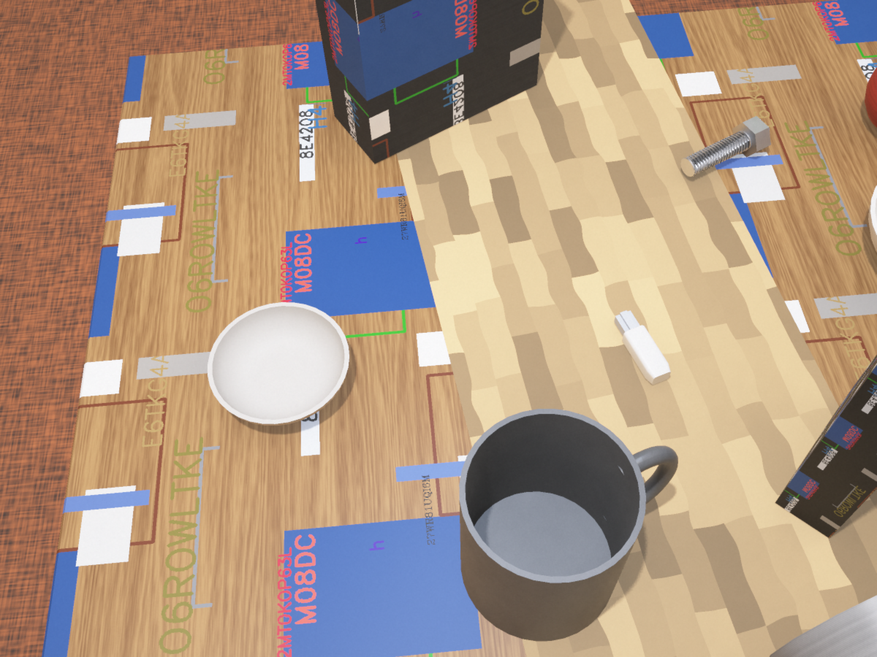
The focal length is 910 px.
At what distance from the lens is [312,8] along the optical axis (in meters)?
1.761

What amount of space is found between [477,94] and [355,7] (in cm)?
15.8

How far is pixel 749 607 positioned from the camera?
0.519 meters

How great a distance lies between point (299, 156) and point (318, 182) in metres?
0.033

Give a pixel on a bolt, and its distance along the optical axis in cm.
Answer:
(729, 147), 68.9 cm

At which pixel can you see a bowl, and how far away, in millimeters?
(278,363), 611 millimeters

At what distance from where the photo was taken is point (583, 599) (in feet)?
1.490

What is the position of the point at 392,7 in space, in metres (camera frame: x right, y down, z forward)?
(-0.031, -0.214, 0.607)

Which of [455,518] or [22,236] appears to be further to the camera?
[22,236]

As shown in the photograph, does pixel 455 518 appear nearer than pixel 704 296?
Yes

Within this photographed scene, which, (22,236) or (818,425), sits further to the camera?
(22,236)

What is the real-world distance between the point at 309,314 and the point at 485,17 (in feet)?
0.835

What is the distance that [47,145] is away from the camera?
157.8 centimetres

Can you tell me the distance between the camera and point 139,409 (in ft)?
1.968

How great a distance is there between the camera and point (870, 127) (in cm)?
72.1

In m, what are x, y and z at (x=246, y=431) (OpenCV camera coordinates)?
(-0.124, 0.067, 0.589)

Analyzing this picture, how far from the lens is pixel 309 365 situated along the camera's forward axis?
0.610m

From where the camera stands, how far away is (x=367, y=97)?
65.5cm

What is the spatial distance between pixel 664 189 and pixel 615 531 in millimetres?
293
